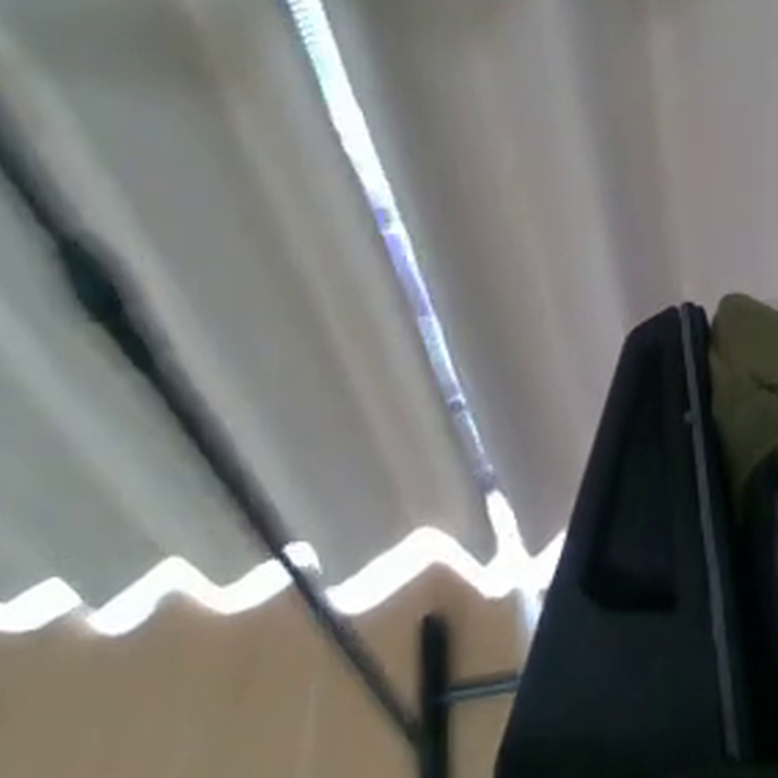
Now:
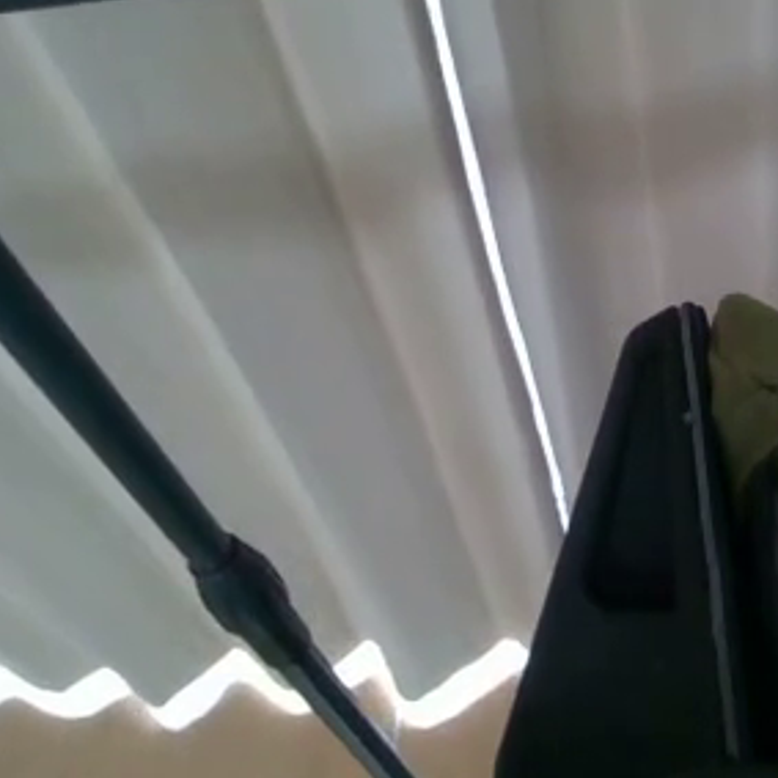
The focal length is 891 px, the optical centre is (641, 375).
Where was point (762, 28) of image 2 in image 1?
out of view
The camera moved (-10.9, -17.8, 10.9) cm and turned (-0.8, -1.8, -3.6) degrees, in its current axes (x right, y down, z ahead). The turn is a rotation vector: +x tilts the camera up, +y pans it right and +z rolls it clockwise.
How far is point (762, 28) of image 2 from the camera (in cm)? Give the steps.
Same point in image 1: out of view, so can't triangulate
Depth ≈ 47.7 cm
